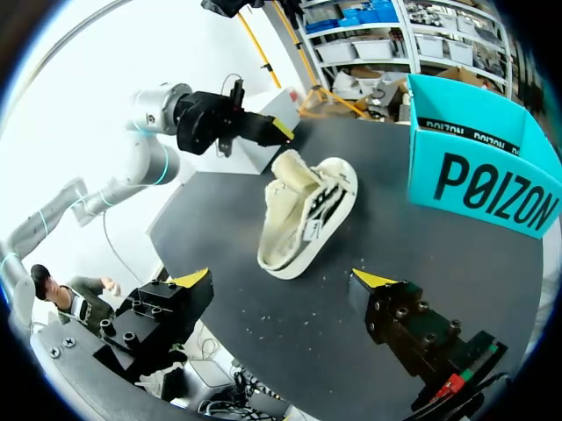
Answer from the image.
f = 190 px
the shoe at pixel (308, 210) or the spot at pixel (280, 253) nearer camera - the shoe at pixel (308, 210)
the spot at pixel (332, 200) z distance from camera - 30 centimeters
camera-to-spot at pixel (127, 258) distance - 122 centimeters
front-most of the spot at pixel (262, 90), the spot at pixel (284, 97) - the spot at pixel (284, 97)
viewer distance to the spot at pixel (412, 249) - 24 centimeters
